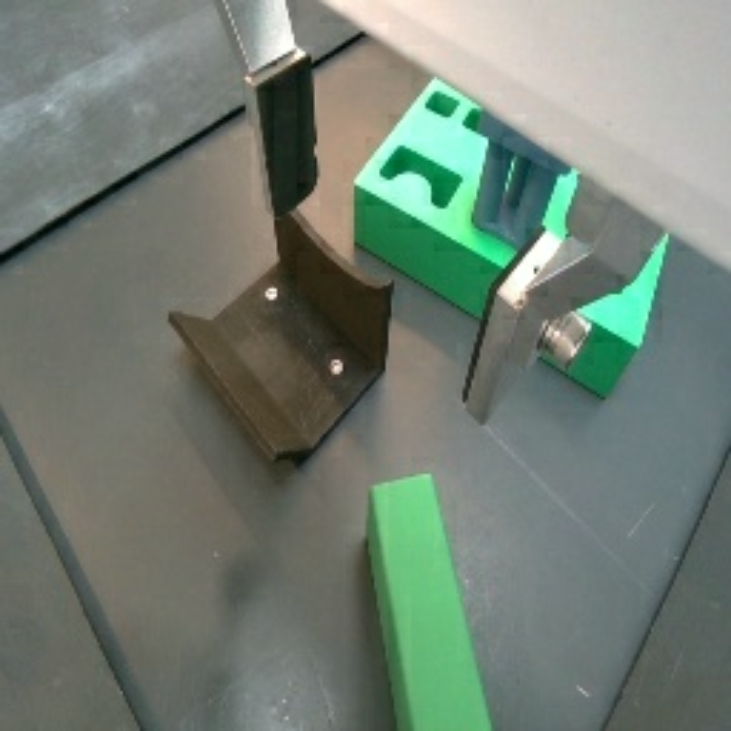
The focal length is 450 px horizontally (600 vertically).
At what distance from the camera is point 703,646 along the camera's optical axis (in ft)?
0.775

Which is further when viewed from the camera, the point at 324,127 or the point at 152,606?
the point at 324,127

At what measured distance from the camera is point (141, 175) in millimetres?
437

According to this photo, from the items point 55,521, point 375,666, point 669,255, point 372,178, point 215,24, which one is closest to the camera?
point 375,666

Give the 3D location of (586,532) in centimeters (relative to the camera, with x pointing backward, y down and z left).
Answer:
(-29.0, 8.2, -15.0)

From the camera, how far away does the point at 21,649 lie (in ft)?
0.739

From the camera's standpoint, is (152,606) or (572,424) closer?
(152,606)

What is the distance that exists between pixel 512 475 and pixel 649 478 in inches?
3.79

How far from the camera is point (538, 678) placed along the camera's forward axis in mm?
252

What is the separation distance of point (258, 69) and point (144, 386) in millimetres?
239

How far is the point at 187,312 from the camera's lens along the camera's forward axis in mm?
364

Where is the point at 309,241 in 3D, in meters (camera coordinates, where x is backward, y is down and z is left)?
(-0.326, -0.068, 0.035)

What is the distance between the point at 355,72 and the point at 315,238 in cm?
28.0

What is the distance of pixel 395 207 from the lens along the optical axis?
13.84 inches

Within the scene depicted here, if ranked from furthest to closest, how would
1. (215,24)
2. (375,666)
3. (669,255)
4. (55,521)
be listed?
(215,24) > (669,255) > (55,521) > (375,666)

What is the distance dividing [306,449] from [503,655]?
15.3 cm

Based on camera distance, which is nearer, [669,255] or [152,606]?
[152,606]

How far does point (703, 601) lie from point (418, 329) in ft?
0.724

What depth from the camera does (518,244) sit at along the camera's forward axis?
328 millimetres

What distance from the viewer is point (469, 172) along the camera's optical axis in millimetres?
371

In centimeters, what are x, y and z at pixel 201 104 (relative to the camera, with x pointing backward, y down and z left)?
(-45.9, -20.3, 16.2)

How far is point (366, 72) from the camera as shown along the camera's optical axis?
1.724ft

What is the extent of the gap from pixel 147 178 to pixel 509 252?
346mm
